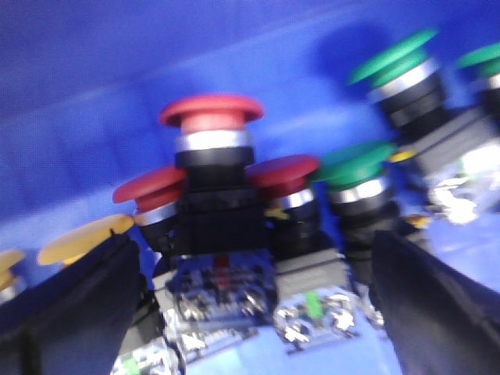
Q1. If a robot told to pick up whichever of the dark red-capped button at (160, 187) or the red button at (278, 177) is on the right grabbed the wrong one, which did it grab?
A1. The dark red-capped button.

Q2. With the camera turned upside down around its lens axis, which side of the red button at (278, 177) would the dark red-capped button at (160, 187) be on, left or right?
A2. Right.

